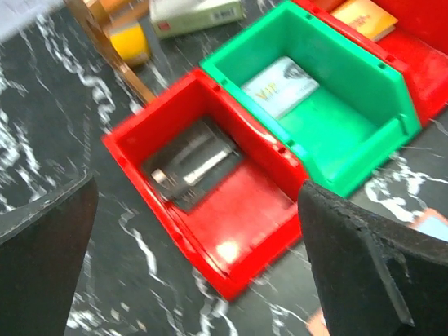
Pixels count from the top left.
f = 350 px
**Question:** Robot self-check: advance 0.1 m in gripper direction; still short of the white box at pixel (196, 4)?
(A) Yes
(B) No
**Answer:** A

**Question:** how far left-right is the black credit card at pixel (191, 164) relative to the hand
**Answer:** left by 0.007 m

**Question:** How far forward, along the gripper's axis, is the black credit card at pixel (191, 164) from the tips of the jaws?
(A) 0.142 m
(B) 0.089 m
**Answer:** A

